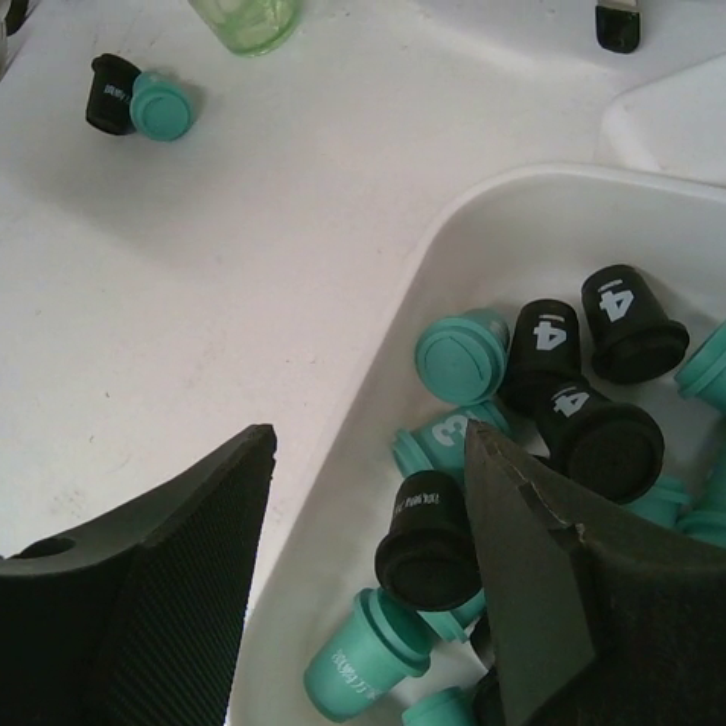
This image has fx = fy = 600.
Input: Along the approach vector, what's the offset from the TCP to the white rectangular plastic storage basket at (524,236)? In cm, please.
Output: 11.6
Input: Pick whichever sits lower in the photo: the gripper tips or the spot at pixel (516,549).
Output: The spot at pixel (516,549).
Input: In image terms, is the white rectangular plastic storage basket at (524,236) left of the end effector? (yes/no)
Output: No.
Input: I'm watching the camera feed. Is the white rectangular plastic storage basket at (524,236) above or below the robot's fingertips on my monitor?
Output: Above.
